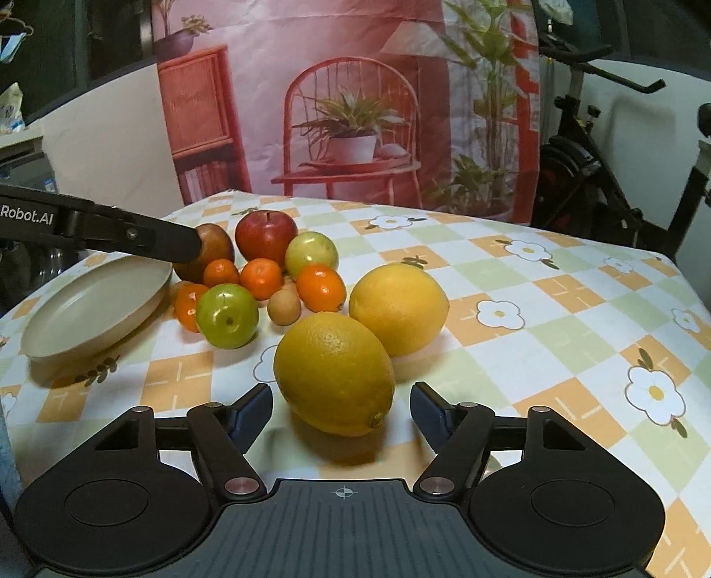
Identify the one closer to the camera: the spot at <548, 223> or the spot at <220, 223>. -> The spot at <220, 223>.
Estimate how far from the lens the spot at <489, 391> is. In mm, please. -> 187 millimetres.
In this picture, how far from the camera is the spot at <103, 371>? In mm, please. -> 233 millimetres.
